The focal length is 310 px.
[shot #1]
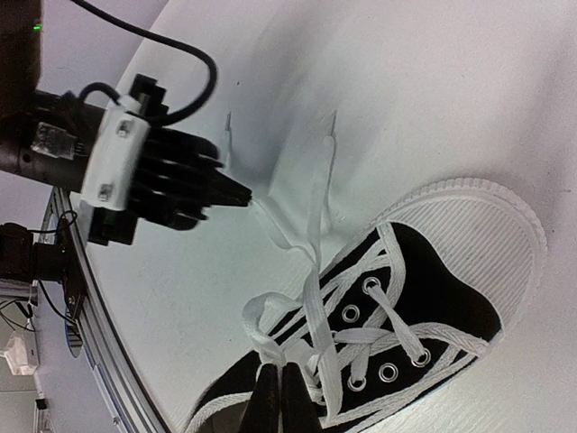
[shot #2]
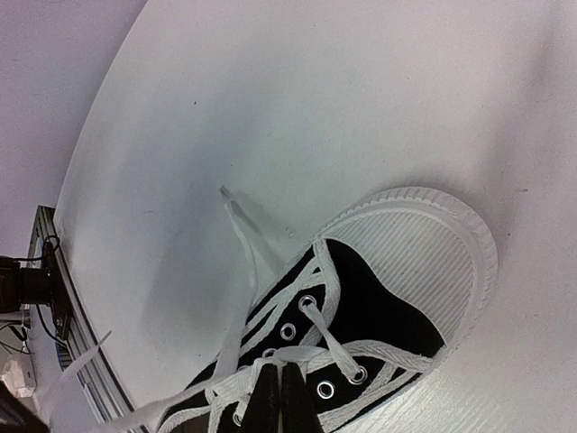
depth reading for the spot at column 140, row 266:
30.0 cm
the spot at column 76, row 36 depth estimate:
40.3 cm
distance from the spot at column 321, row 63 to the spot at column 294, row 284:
15.9 cm
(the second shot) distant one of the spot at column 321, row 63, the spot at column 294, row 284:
The spot at column 321, row 63
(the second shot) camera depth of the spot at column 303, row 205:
20.0 cm
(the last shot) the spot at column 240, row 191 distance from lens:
23.3 cm
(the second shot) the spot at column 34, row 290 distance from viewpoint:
38.7 cm
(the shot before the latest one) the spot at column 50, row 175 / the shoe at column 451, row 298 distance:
22.3 cm
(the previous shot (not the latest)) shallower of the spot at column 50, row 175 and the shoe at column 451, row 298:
The shoe at column 451, row 298
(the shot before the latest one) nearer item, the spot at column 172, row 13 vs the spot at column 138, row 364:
The spot at column 138, row 364
